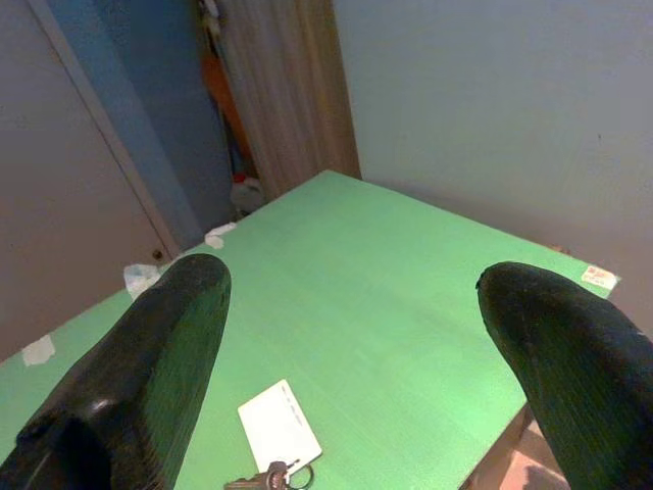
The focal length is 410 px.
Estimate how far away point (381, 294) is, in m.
0.45
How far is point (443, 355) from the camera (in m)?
0.37
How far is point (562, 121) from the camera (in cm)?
41.5
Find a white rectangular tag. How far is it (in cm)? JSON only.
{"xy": [278, 429], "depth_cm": 34.8}
